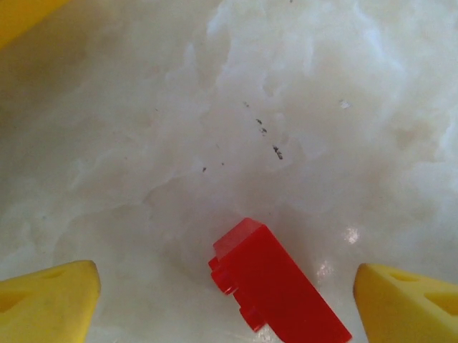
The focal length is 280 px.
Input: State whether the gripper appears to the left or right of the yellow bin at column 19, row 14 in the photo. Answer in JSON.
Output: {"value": "right"}
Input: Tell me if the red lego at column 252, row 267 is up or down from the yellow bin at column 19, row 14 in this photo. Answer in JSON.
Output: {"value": "down"}
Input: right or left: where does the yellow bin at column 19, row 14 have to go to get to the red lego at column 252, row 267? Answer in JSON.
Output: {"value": "right"}
